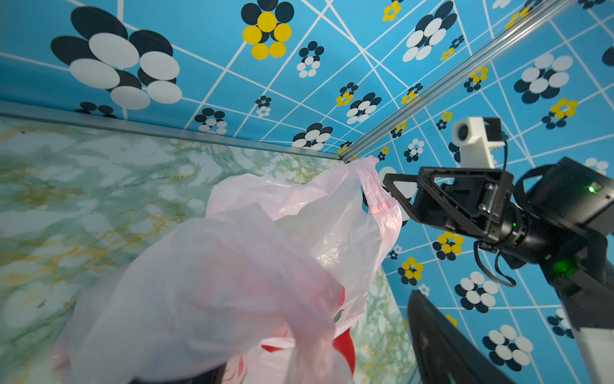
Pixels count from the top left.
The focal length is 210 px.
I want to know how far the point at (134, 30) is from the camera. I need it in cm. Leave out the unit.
31.6
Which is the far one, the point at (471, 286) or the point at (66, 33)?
point at (471, 286)
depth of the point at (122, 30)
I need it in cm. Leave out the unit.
31.1
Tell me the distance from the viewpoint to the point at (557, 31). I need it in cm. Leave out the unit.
55.5
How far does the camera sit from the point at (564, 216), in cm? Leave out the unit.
22.9
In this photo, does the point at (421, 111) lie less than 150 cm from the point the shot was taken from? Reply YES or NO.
YES
